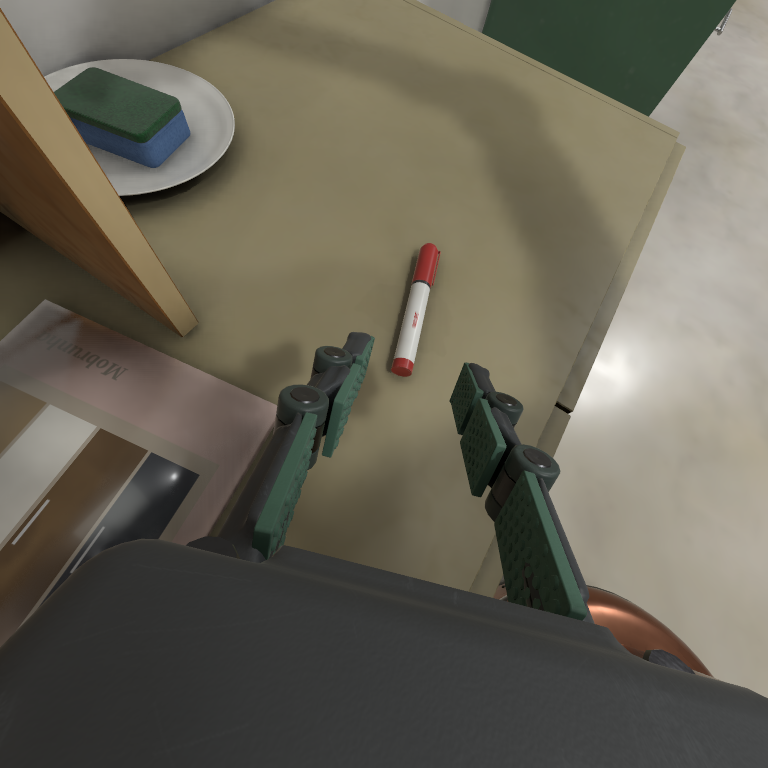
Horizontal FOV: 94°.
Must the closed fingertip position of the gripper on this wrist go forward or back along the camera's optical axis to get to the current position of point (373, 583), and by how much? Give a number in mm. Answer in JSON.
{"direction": "back", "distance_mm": 120}

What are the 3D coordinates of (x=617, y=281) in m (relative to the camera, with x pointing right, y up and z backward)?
(0.253, 0.111, -0.383)

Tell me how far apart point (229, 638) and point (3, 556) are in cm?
27.6

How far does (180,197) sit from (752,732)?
43.6cm

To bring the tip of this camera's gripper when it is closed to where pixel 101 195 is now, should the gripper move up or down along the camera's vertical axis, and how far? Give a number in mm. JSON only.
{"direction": "up", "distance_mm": 93}

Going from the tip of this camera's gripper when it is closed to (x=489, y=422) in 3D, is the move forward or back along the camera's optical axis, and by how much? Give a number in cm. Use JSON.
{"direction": "back", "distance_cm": 3.9}

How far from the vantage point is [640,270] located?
46.25 inches

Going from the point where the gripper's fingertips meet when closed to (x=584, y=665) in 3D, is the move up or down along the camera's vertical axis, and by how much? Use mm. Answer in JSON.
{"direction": "down", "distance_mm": 32}

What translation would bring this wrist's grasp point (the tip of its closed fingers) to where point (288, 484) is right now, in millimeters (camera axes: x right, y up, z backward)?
(-35, -21, 91)

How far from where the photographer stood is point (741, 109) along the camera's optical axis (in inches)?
66.99

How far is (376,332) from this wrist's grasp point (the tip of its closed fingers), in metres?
0.15

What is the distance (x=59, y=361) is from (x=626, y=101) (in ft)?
4.93

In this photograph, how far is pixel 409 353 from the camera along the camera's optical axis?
0.28 metres

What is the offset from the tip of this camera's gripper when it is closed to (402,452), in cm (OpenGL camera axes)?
(0.0, -5.1, -9.9)

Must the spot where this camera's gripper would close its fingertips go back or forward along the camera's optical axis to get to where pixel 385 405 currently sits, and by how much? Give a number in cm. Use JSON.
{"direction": "forward", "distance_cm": 11.2}

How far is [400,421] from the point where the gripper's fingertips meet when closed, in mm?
112

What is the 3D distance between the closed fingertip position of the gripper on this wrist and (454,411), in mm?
27

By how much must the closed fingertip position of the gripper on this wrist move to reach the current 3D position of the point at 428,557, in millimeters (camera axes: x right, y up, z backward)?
(17, -117, -73)

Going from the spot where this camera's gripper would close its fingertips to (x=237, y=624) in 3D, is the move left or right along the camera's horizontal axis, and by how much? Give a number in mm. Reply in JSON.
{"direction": "left", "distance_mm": 29}

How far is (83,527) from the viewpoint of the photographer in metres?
0.21
